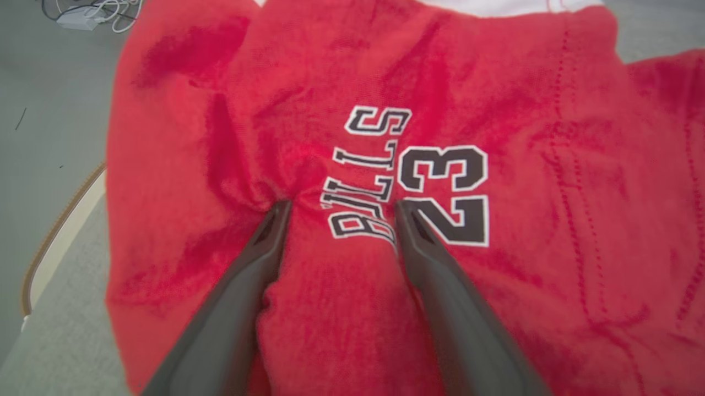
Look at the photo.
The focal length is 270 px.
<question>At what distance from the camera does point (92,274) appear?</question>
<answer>In camera coordinates, point (92,274) has a depth of 13.5 cm.</answer>
